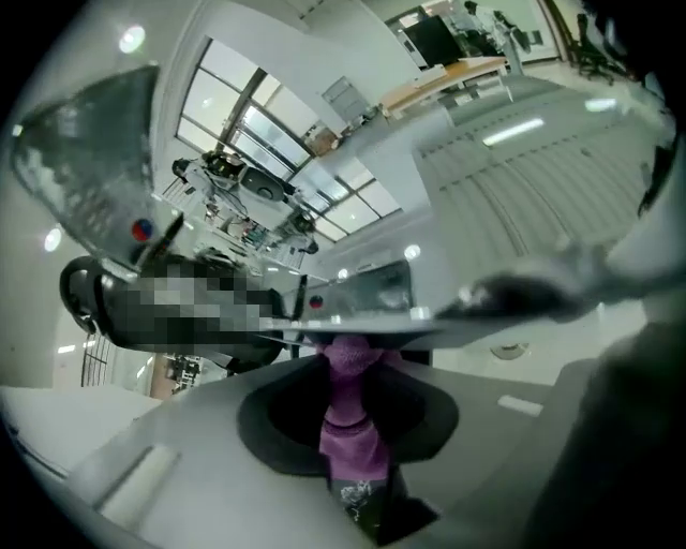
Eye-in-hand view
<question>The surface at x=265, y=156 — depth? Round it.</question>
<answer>381 centimeters</answer>
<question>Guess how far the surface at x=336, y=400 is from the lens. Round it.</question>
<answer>9 centimeters</answer>
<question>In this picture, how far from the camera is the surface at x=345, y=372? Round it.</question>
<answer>9 centimeters</answer>
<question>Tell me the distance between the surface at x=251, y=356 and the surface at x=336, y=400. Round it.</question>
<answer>58 centimeters</answer>
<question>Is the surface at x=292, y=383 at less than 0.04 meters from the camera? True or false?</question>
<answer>false</answer>
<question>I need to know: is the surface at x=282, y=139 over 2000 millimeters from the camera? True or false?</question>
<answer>true</answer>
